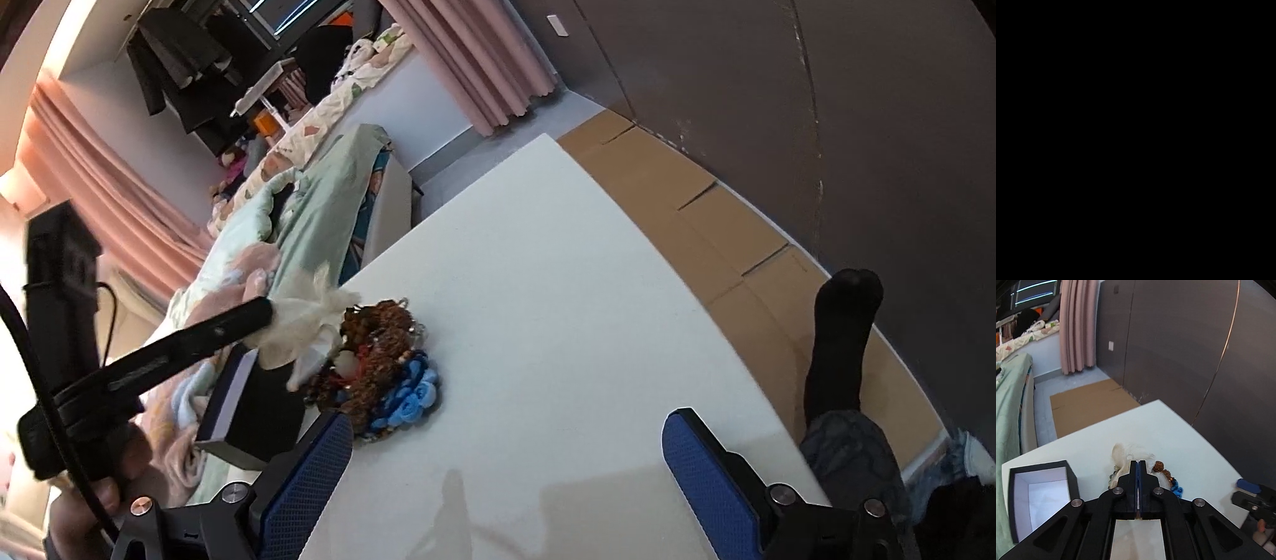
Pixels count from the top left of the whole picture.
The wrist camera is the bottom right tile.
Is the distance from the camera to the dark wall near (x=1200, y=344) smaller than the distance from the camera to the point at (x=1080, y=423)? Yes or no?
yes
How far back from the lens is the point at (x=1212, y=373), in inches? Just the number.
19.8
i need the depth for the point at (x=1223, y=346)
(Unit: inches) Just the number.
16.0
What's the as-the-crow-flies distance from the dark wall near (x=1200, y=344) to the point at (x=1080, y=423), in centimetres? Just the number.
86.3
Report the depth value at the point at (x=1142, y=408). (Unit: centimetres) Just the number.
33.1
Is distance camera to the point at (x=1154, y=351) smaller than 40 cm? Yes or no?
no
